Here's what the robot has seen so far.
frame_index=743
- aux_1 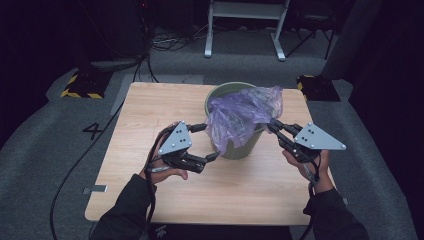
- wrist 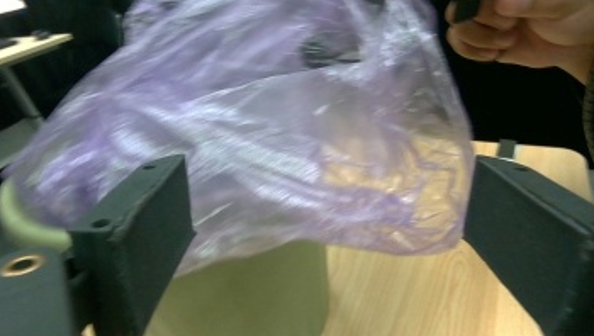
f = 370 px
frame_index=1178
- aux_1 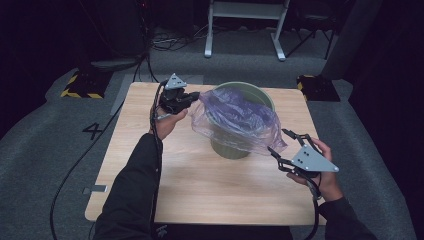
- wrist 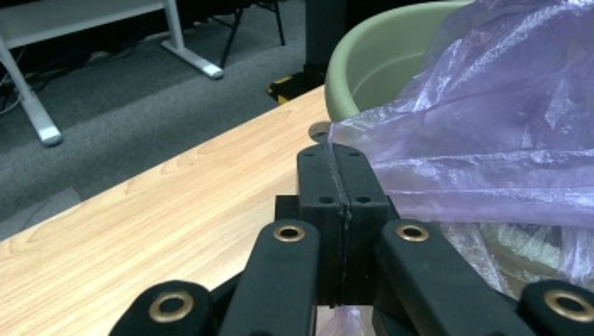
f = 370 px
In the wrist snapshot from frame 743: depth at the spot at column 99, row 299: 62mm.
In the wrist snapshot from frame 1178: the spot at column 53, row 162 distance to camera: 1354mm.
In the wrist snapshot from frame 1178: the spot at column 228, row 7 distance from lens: 2271mm.
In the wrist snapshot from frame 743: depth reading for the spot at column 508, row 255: 82mm.
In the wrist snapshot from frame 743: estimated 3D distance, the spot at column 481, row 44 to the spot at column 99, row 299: 271mm.
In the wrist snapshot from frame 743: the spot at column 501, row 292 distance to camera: 322mm.
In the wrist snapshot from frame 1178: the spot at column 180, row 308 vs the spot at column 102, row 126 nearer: The spot at column 180, row 308.
